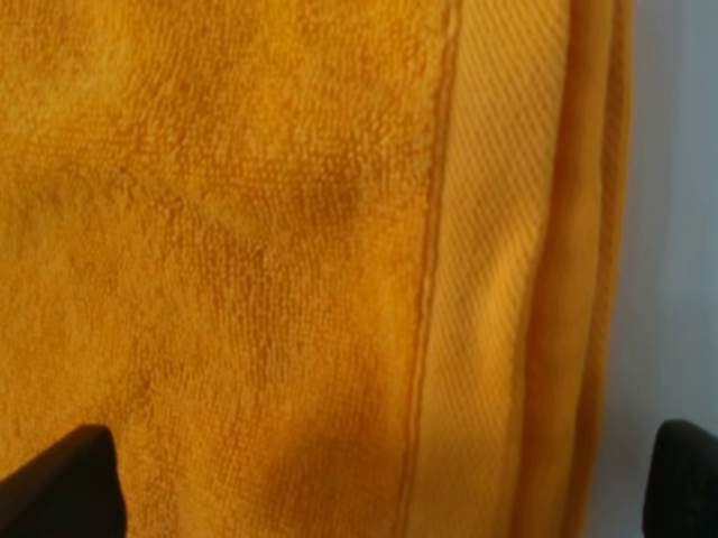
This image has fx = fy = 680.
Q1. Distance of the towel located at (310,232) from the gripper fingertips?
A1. 1.6 inches.

